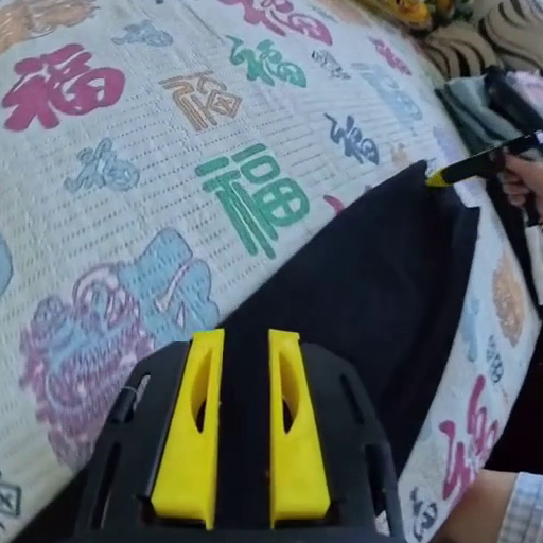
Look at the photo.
In this image, the depth of point <162, 291> is roughly 17.6 centimeters.
Measured from the camera, the farther of point <327, 115> and point <417, 369> is point <327, 115>.
From the lens, point <273, 92> is about 27.2 centimeters away.
The depth of point <295, 122> is 27.2 centimeters.
